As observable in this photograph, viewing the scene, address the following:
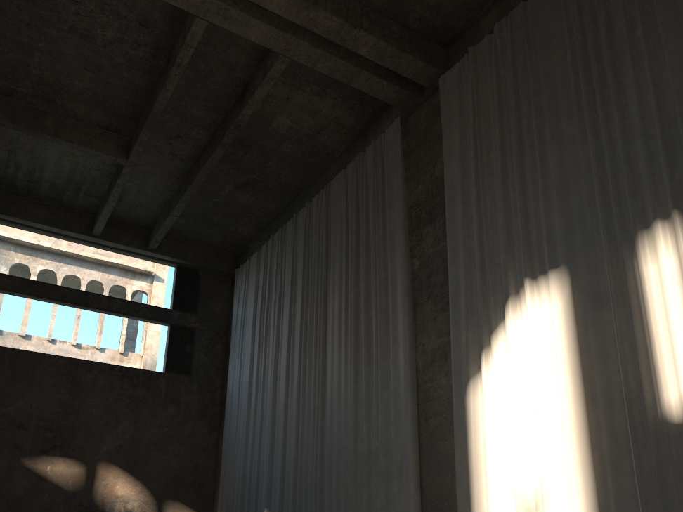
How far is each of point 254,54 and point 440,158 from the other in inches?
148

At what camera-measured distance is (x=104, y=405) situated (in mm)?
14747

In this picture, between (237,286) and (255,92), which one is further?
(237,286)

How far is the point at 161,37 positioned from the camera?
11.0m

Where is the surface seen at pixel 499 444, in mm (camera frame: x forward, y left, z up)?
(7309, -1924, -2292)

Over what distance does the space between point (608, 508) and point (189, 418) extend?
12.0 meters

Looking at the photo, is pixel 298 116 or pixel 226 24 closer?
pixel 226 24

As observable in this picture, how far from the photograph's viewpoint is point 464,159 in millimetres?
9583

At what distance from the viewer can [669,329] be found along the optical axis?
19.6ft

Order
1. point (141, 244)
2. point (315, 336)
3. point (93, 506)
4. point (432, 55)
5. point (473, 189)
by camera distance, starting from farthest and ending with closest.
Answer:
point (141, 244), point (93, 506), point (315, 336), point (432, 55), point (473, 189)

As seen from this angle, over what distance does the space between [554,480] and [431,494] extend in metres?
2.29

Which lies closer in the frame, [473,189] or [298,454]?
[473,189]

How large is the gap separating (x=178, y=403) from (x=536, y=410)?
11.1 m

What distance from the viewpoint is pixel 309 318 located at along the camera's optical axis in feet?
41.5

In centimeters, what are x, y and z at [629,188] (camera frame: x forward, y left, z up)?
(681, -310, 71)

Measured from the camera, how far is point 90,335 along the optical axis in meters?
40.9

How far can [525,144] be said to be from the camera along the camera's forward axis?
28.0 ft

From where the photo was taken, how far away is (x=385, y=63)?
420 inches

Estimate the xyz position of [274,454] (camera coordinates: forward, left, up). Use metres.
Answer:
(12.64, 1.42, -4.17)

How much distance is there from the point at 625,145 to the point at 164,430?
12555 mm

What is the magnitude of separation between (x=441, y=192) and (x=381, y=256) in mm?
1556

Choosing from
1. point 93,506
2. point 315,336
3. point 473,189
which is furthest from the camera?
point 93,506

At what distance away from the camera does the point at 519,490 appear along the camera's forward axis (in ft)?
22.4
